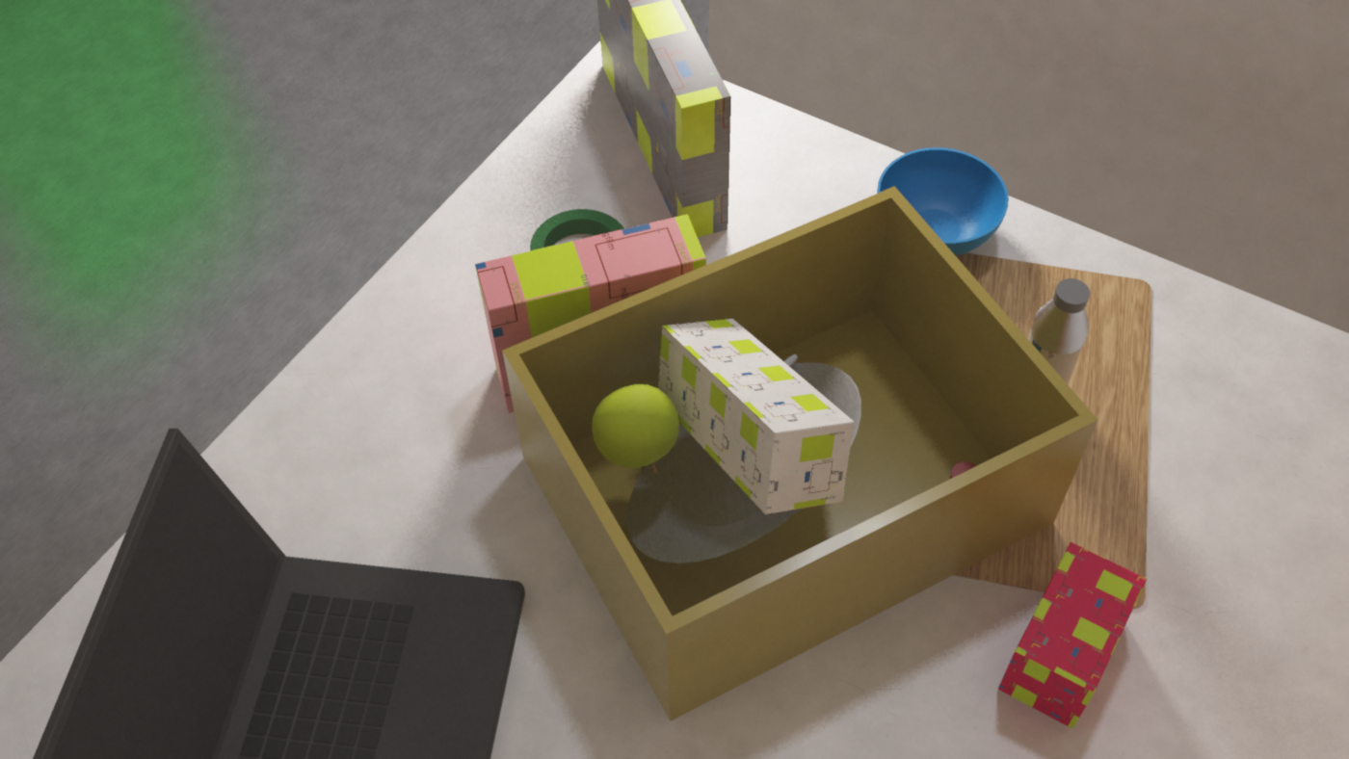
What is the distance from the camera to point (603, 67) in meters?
1.617

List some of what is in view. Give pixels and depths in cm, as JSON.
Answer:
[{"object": "box", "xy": [755, 415], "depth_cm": 104.2}]

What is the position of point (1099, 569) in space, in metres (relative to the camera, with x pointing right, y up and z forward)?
(0.356, -0.159, 1.133)

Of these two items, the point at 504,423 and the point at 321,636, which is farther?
the point at 504,423

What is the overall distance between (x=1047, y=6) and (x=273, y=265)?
5.431ft

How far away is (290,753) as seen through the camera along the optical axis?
1.117 metres

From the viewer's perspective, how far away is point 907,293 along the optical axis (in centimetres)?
130.4

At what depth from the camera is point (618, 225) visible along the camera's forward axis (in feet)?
4.721

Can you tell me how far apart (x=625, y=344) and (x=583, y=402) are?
0.075 metres

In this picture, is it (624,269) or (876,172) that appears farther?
(876,172)

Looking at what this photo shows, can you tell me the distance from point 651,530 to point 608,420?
0.116 m

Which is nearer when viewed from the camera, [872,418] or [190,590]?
[190,590]

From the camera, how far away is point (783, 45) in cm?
188.4

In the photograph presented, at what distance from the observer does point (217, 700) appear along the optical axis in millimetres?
1115

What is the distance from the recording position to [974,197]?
1458 millimetres

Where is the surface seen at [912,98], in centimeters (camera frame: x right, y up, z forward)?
(32.1, 37.9, 182.4)

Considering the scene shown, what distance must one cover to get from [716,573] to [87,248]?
1.977m

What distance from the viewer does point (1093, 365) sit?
135.0cm
